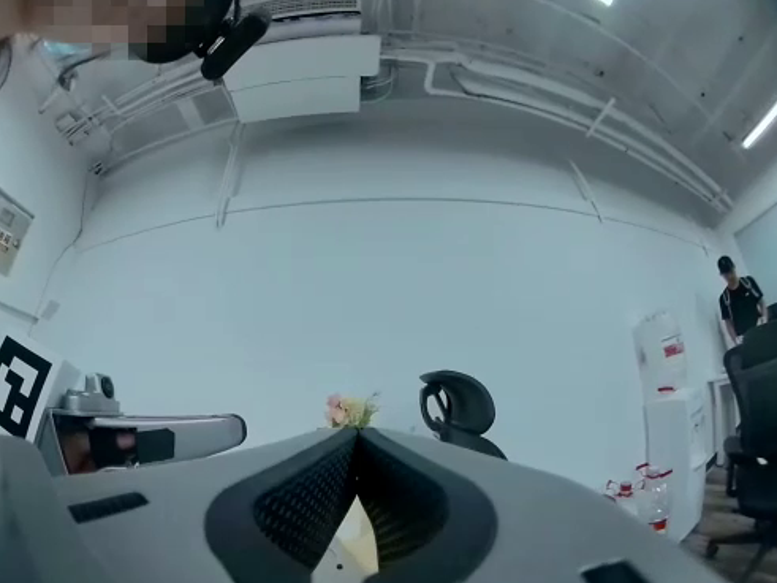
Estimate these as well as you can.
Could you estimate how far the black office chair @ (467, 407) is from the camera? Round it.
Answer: 55cm.
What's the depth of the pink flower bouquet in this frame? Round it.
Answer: 52cm.
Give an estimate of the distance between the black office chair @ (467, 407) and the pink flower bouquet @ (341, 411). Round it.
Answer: 32cm.
